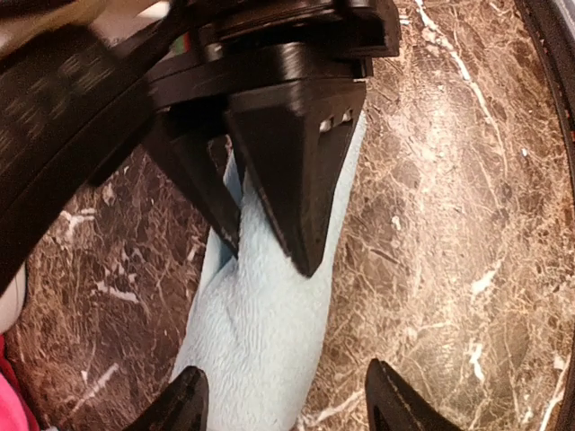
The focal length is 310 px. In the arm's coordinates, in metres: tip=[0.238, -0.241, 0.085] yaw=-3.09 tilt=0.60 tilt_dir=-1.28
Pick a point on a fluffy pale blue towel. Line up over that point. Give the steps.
Fluffy pale blue towel: at (258, 319)
Spot straight below the gripper: (294, 363)
Offset right in the image: about -0.012 m
Offset up in the image: about 0.019 m
Image right, in the arm's axes = (cos(yaw), sin(yaw)) = (cos(-3.09), sin(-3.09)) = (-0.999, -0.052)
Image up, in the arm's axes = (-sin(yaw), cos(yaw)) = (0.052, -0.999)
Move = offset right * image right + offset up * image up = -0.012 * (-0.999, -0.052) + 0.019 * (0.052, -0.999) = (0.013, -0.018) m
Goal = tip + move = (0.238, -0.241) + (0.013, -0.018) = (0.251, -0.259) m
Distance to move = sqrt(0.013^2 + (-0.018)^2) = 0.022 m
Lined up already (within 0.02 m)? 0.022 >= 0.02, so no
